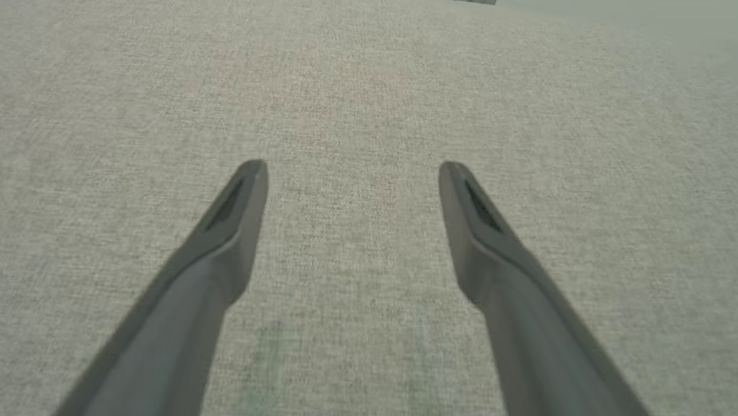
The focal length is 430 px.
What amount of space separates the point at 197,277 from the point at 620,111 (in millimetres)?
274

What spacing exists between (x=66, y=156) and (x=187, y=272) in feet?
0.49

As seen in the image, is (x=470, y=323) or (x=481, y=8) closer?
(x=470, y=323)

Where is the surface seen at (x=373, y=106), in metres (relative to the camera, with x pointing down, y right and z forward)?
(-0.056, 0.004, 0.230)

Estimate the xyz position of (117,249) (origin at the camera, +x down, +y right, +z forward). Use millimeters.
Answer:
(16, -93, 156)

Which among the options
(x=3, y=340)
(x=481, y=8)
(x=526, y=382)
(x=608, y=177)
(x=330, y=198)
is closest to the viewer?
(x=526, y=382)

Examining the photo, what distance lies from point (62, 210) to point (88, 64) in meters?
0.11

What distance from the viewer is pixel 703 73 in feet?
1.05

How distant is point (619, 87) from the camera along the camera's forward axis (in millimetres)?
283

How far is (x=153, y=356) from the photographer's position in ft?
0.21

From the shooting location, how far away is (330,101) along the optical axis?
0.23m

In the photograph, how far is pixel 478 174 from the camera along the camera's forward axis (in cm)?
20.9

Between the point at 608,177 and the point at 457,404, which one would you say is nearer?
the point at 457,404

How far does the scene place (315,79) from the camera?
23.9 cm

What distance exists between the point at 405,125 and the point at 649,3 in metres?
0.67

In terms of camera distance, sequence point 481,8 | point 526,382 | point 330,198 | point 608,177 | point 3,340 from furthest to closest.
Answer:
point 481,8 > point 608,177 > point 330,198 > point 3,340 > point 526,382

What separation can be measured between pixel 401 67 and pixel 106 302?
20.2 cm

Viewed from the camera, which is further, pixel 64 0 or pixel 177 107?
pixel 64 0

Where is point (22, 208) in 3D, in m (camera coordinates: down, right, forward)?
(0.001, -0.137, 0.160)

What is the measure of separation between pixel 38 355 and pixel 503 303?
0.14m

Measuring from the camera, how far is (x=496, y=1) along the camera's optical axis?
65.4 centimetres

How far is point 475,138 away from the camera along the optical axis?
0.23 metres

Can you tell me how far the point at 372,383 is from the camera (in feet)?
0.48
